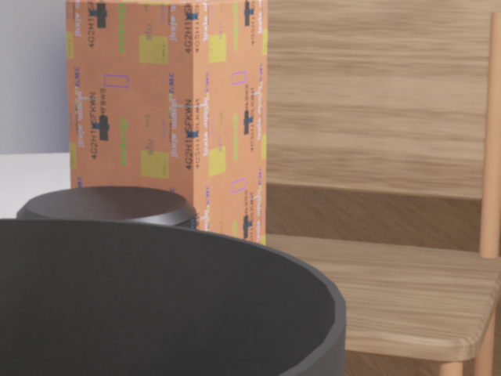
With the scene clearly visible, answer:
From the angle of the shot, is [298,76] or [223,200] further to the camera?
[298,76]

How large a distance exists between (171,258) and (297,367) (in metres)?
0.141

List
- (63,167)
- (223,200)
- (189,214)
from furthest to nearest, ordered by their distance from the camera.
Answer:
1. (63,167)
2. (223,200)
3. (189,214)

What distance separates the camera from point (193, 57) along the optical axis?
1.538ft

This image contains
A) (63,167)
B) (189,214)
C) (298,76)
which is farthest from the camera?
(298,76)

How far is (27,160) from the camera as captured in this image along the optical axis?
1.151 meters

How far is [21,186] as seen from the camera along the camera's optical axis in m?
1.017

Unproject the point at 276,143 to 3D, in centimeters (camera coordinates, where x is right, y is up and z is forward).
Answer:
(4.1, 6.9, 170.5)

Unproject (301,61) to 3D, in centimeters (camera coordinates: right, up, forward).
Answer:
(7.8, 19.3, 166.6)

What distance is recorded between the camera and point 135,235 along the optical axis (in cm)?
39.5

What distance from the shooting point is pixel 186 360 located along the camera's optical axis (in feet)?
1.290

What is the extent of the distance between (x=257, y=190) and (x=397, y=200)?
3.657 meters

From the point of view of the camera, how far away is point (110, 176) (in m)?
0.500

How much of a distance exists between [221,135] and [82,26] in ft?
0.261

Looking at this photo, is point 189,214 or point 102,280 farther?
point 189,214

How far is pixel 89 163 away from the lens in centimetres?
50.5

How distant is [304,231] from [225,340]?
10.785 feet

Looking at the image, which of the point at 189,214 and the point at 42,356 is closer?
the point at 42,356

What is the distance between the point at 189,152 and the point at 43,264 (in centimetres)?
10.1

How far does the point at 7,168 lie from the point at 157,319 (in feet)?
2.431

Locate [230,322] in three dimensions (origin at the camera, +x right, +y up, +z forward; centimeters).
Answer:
(-0.7, -4.6, 37.8)

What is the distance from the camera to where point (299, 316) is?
0.344 meters

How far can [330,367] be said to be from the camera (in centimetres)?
27.1
